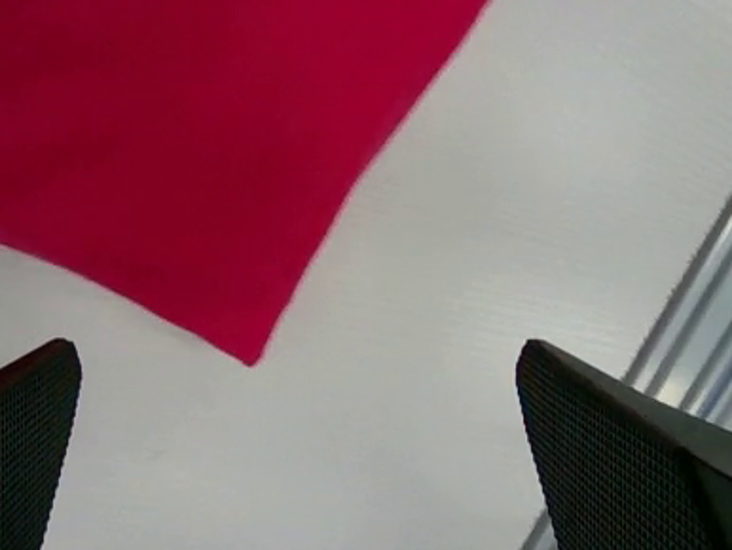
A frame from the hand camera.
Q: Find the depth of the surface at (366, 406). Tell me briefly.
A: From the viewpoint of this photo, the surface at (366, 406) is 0.334 m away.
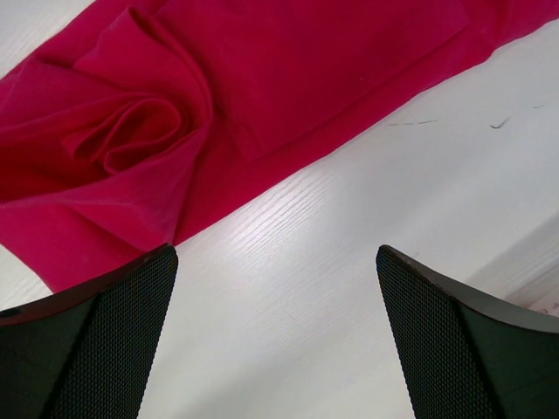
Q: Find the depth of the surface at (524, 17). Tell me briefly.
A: From the viewpoint of this photo, the surface at (524, 17) is 0.221 m away.
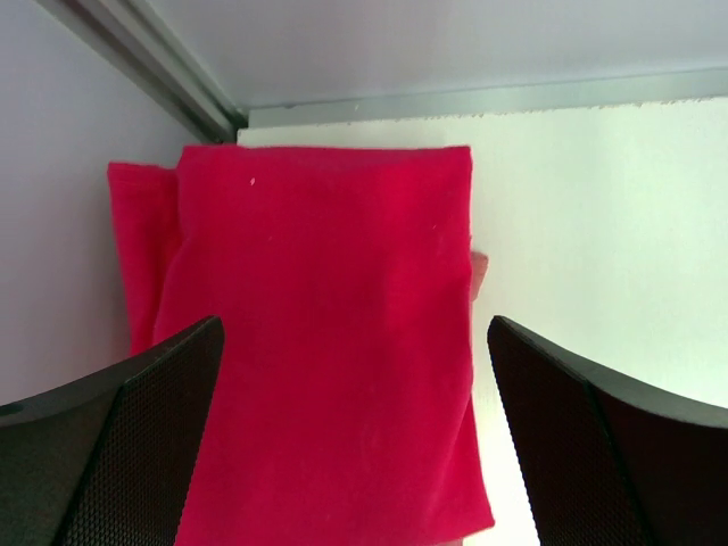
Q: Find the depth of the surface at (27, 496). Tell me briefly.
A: From the viewpoint of this photo, the surface at (27, 496) is 0.063 m away.
